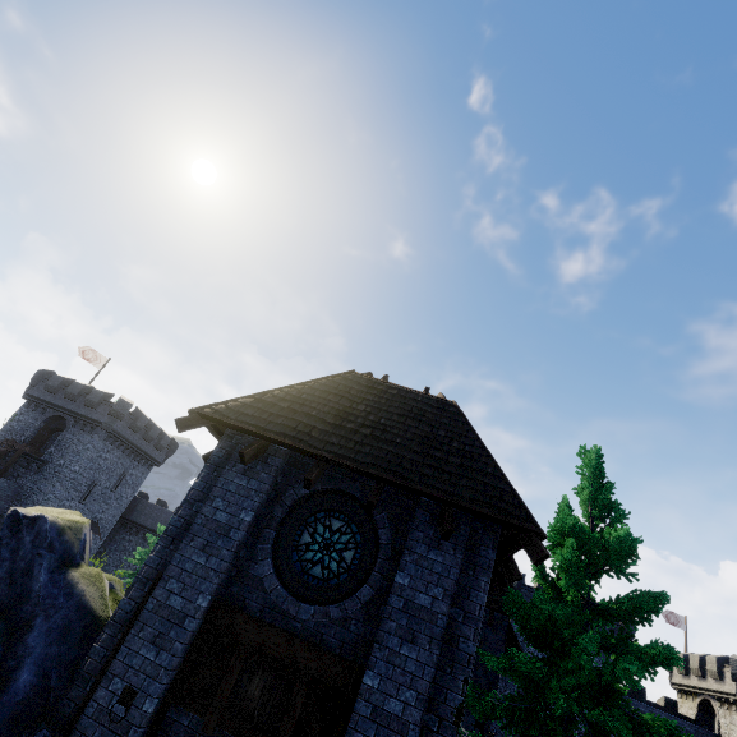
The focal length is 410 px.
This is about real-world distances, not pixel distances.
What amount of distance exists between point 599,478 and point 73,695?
479 inches

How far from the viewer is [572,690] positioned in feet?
24.2

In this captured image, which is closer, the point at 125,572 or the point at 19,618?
the point at 19,618

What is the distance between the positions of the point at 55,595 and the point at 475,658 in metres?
15.1

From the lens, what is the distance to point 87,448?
37992 mm

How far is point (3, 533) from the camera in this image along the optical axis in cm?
775

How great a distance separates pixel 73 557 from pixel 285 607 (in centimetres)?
443

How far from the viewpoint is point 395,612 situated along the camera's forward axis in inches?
258

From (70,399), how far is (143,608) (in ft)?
137

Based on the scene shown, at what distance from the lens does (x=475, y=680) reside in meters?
15.3

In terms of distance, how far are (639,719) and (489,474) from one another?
5.49 m

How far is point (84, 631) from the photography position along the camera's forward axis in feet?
23.2

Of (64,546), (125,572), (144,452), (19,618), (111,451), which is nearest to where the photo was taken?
(19,618)

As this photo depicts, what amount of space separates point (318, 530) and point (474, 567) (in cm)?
299

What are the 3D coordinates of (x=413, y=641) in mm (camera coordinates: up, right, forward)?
(-4394, 715, 6324)

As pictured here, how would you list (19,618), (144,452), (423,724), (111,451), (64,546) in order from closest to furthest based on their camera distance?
(423,724) → (19,618) → (64,546) → (111,451) → (144,452)

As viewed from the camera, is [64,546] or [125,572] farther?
[125,572]

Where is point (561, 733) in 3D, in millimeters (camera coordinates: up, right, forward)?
(-7083, 3716, 7546)

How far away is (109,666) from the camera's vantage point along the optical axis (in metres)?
6.47

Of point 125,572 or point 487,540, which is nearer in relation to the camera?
point 487,540

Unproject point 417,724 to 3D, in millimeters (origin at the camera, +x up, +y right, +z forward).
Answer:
(-5244, 711, 5755)

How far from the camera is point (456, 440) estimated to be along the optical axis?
9097 mm

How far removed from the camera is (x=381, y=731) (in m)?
5.74
